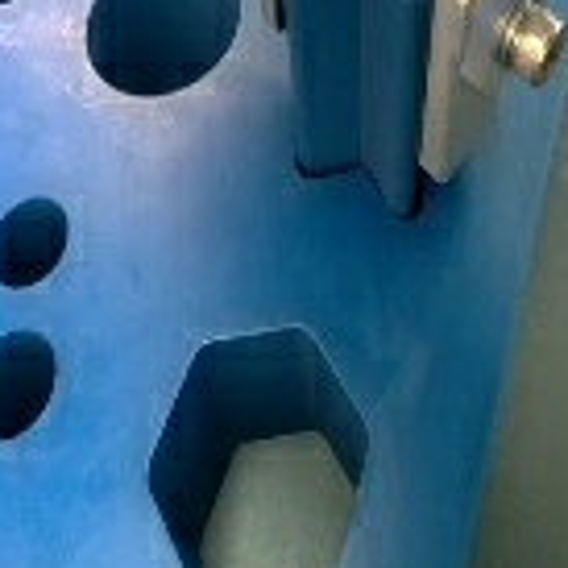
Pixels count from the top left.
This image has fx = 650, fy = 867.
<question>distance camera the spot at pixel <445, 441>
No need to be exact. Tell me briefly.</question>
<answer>Approximately 13 cm.</answer>
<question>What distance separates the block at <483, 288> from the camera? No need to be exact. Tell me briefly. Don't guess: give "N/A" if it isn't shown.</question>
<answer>14 cm, roughly.</answer>
